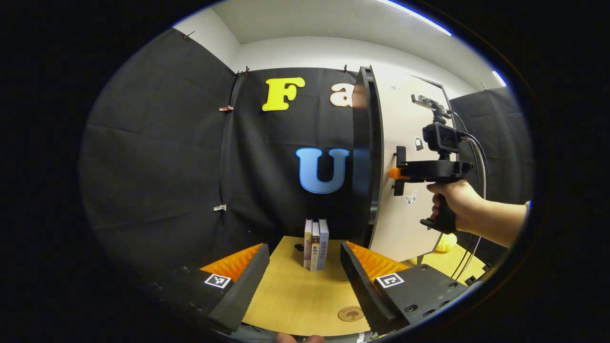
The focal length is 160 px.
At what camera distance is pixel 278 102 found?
0.913 meters

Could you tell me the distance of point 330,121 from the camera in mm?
916

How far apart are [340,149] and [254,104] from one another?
0.686 meters

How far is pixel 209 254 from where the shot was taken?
69.6cm

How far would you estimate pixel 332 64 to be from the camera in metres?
0.890

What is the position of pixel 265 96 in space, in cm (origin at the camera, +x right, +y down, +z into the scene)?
(-26.4, -60.5, 91.1)

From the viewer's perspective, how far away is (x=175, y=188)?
530 mm

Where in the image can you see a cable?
(483, 163)

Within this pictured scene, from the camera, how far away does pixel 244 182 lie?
3.126ft

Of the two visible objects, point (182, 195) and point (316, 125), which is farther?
point (316, 125)

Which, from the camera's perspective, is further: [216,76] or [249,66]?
[249,66]

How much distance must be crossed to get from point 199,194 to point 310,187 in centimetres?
66.5

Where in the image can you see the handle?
[399, 157]

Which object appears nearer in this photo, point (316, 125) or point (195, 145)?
point (195, 145)

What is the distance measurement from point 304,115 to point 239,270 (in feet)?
3.207

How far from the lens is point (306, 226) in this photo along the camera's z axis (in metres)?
0.645

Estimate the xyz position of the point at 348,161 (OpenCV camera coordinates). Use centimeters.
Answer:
(28.3, -8.5, 91.8)

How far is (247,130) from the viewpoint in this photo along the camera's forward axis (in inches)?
36.21

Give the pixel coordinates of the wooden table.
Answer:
[295, 291]

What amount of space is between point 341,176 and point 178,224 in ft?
3.203

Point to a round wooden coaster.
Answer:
[351, 314]
